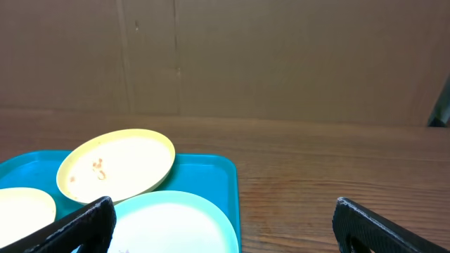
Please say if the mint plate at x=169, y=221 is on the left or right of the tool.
I'm going with left.
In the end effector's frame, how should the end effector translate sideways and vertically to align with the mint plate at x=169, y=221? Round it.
It's 0.07 meters left and 0.17 meters down in the gripper's frame.
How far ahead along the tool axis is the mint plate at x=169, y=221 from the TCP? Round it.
0.15 meters forward.
